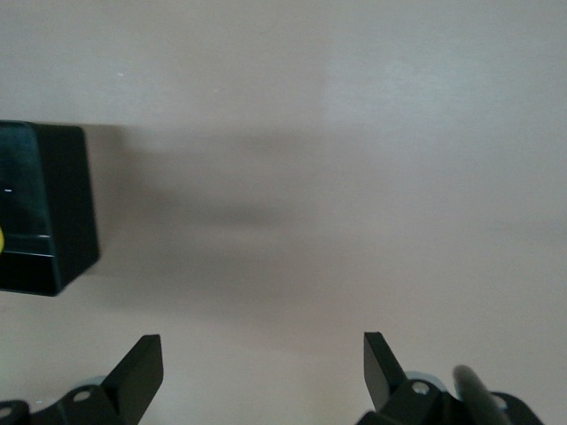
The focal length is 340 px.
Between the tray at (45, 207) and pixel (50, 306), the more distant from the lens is pixel (50, 306).
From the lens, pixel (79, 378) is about 65.9cm away.
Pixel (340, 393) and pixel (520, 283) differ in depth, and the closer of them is pixel (520, 283).
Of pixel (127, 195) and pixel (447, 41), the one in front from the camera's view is pixel (447, 41).
